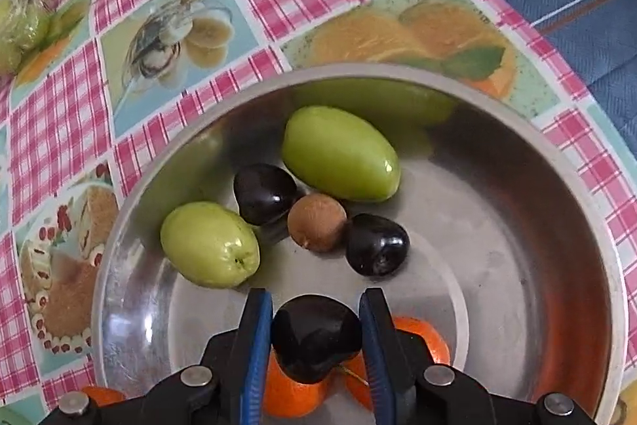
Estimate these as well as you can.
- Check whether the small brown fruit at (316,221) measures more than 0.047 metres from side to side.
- No
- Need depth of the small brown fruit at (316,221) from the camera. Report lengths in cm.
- 16.4 centimetres
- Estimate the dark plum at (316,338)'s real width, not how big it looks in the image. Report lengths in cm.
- 2.7 centimetres
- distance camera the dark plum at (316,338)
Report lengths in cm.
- 10.7 centimetres
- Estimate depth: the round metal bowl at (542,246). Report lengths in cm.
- 14.6 centimetres
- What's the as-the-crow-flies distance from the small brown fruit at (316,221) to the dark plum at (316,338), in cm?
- 6.4 centimetres
